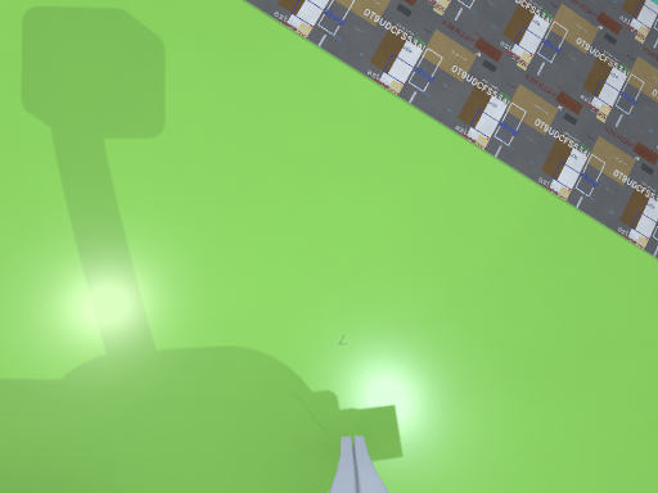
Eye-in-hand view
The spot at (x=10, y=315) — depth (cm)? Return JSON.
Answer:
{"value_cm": 13}
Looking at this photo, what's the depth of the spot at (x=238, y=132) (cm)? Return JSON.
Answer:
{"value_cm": 15}
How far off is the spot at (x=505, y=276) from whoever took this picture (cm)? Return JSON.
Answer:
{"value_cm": 16}
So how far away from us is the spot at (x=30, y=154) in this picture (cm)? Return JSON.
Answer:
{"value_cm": 14}
